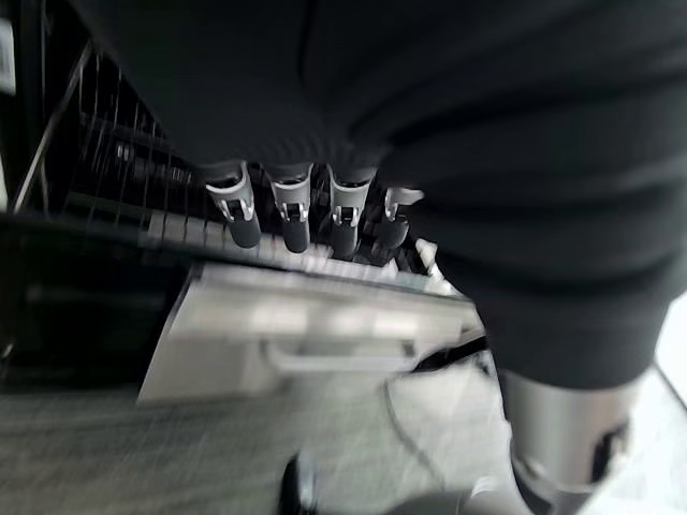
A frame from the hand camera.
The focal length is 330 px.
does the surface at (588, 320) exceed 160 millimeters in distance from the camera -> no
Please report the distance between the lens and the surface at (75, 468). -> 54.5 centimeters
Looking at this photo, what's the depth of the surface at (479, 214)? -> 7.1 centimeters
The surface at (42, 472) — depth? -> 52.1 centimeters
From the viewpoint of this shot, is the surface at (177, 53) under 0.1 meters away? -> yes
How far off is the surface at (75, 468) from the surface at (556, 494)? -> 71.9 centimeters
